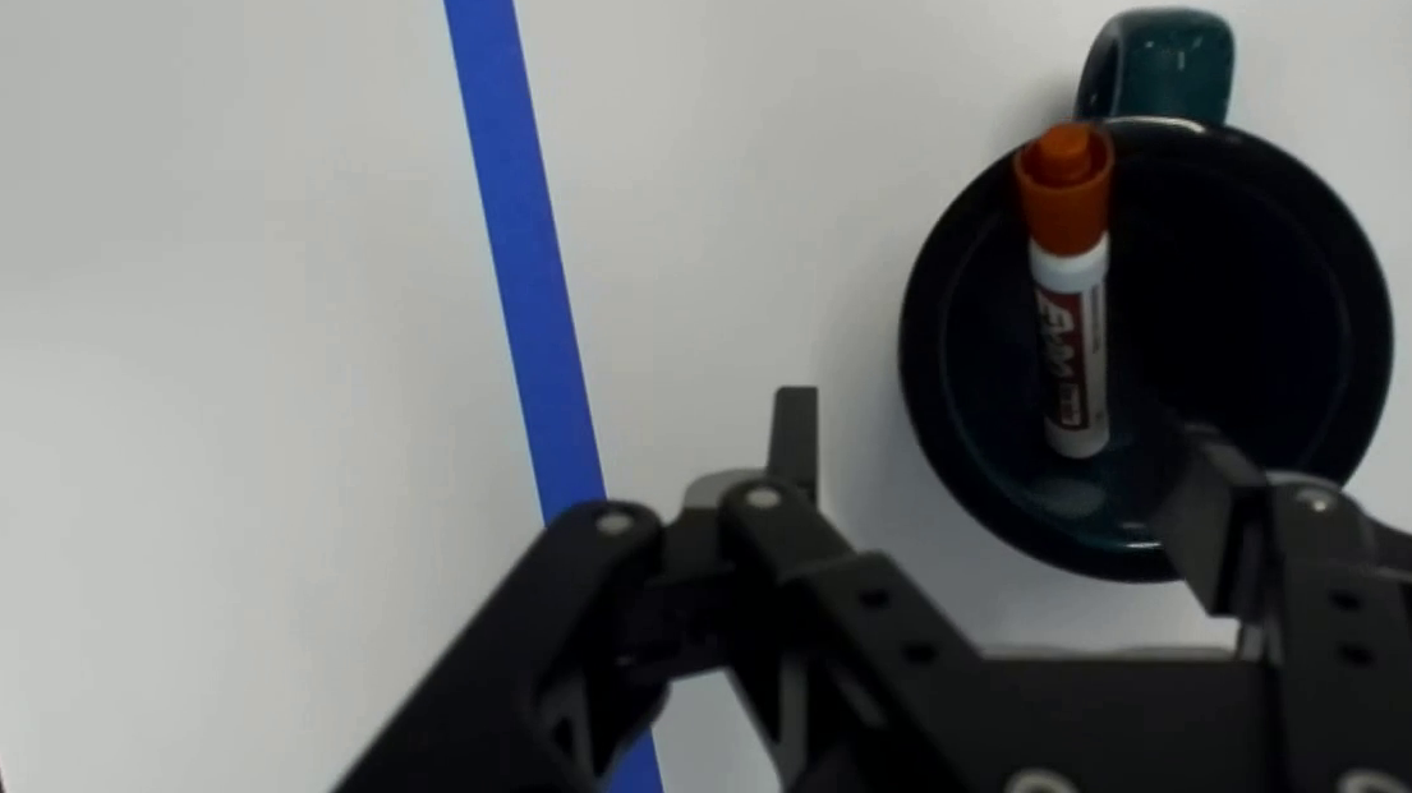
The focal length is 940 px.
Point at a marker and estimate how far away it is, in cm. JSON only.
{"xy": [1066, 162], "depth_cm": 18.6}
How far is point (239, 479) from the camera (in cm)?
33.6
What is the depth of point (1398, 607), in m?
0.094
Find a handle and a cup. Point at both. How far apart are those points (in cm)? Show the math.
Handle: pixel (1157, 73), depth ≈ 21.4 cm
Cup: pixel (1247, 286), depth ≈ 22.2 cm
Gap in the image plane ≈ 5.4 cm
Depth gap = 22.2 - 21.4 = 0.8 cm
Total distance = √(gap in the image plane² + depth gap²) = √(5.4² + 0.8²) = 5.5 cm
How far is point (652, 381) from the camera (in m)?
0.312
